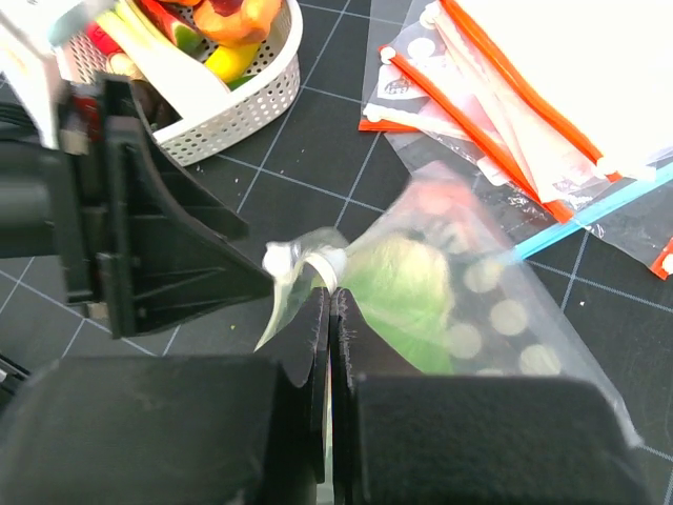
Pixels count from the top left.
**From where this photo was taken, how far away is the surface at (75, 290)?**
It's about 18.1 centimeters away.

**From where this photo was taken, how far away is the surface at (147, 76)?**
It's about 40.5 centimeters away.

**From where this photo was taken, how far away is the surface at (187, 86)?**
It's about 39.0 centimeters away.

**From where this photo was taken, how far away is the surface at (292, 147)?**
It's about 43.6 centimeters away.

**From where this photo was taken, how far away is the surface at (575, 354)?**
It's about 32.7 centimeters away.

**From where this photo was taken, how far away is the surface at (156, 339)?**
It's about 40.3 centimeters away.

